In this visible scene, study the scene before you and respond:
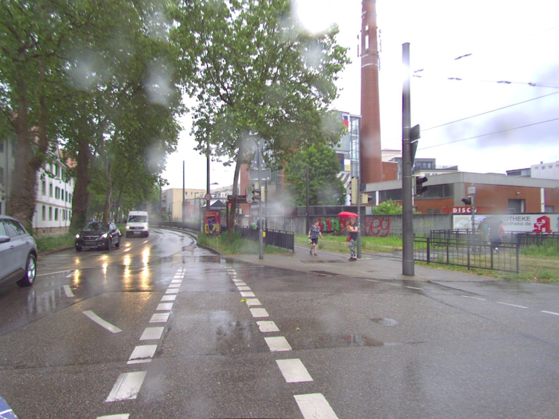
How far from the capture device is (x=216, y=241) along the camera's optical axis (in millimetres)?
22200

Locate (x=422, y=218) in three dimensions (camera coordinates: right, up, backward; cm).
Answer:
(982, -57, -2492)

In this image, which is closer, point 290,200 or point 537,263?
point 537,263

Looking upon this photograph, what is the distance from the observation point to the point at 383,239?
2500 centimetres

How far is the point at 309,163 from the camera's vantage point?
163ft

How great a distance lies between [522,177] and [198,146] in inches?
1110

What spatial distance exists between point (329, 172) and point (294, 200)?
6.12 meters

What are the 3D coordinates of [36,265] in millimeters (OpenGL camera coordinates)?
(-5899, -1316, -8036)

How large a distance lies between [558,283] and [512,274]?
1.02 m

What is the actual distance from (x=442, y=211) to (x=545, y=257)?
1380cm

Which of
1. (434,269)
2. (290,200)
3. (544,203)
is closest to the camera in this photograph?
(434,269)

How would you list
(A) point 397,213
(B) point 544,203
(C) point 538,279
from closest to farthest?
1. (C) point 538,279
2. (A) point 397,213
3. (B) point 544,203

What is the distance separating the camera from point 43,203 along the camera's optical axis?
3963 cm

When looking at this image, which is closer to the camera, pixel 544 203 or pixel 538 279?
pixel 538 279

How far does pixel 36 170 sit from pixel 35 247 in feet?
36.9

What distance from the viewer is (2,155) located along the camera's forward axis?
98.1ft

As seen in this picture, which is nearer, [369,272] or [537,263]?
[369,272]

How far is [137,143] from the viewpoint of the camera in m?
26.9

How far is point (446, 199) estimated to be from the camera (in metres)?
28.5

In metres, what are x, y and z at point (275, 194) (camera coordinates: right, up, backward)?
(-0.26, 0.83, -19.91)

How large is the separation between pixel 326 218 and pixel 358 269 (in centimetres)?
1983

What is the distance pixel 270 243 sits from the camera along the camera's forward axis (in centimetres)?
1897

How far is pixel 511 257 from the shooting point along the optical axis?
15127 mm
